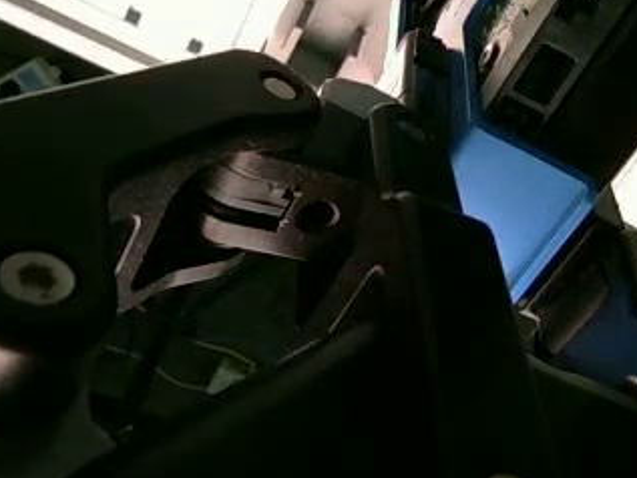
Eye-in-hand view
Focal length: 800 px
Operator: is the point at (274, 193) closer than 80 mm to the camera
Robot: Nope.
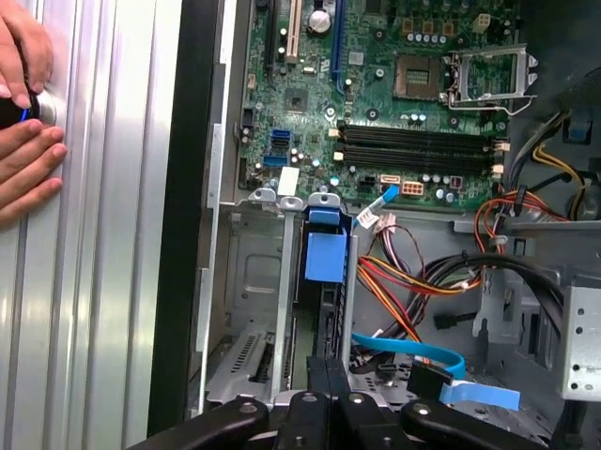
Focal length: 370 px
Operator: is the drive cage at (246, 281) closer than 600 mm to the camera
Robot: Yep.
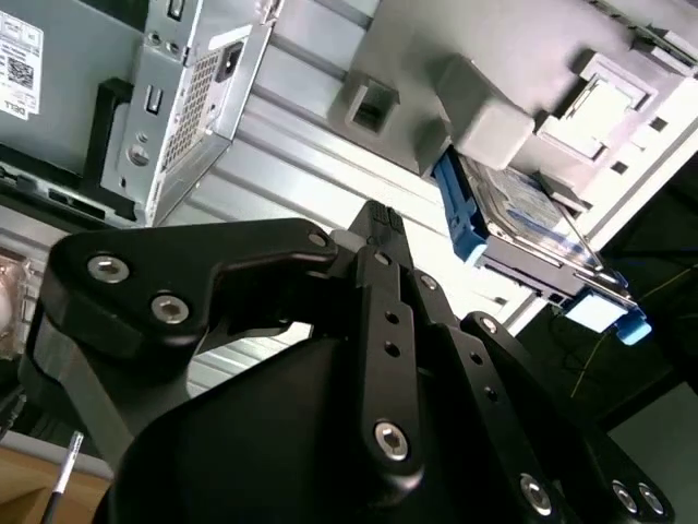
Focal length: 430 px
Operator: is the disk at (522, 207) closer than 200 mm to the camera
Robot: Nope.
